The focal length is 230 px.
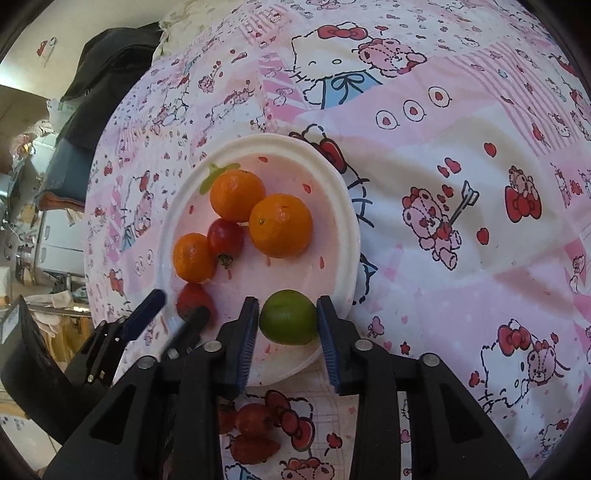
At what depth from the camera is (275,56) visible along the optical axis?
194mm

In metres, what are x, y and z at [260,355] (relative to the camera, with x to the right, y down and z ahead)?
(-0.019, 0.081, 0.153)

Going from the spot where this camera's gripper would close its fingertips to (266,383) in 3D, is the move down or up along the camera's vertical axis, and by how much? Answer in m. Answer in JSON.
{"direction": "down", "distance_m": 0.053}

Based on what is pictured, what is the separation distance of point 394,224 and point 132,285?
31.1 centimetres

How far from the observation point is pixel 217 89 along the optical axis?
245 mm

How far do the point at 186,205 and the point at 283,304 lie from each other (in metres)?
0.162

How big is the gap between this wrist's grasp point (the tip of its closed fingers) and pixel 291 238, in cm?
4.3

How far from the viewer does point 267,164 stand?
17.7cm

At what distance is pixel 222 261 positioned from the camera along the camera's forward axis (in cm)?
17.7

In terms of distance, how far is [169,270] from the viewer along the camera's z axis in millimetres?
211

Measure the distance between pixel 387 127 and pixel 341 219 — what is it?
0.069 m

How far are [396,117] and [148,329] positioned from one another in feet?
1.115

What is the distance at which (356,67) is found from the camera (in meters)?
0.137

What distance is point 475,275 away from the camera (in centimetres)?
9.7

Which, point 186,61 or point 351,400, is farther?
point 186,61

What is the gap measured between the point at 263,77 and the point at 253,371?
0.264 metres

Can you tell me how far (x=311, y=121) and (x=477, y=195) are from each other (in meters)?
0.118

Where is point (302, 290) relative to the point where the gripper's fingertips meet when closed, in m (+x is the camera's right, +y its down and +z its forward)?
(0.010, -0.005, 0.028)

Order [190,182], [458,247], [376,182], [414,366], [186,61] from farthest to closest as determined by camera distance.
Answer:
[186,61] → [190,182] → [376,182] → [458,247] → [414,366]

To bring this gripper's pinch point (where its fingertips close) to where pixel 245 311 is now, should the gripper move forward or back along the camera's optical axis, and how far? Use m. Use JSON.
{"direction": "back", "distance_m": 0.028}

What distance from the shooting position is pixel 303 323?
107 mm

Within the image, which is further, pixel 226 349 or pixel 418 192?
pixel 418 192

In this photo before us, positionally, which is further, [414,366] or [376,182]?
[376,182]

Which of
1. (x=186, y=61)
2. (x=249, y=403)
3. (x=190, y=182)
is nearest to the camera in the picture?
(x=249, y=403)

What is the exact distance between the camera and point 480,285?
0.094 meters

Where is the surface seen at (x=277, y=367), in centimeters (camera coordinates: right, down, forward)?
(-0.6, 7.9, 13.3)

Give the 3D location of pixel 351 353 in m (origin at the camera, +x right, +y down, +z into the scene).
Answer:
(0.024, 0.039, 0.073)
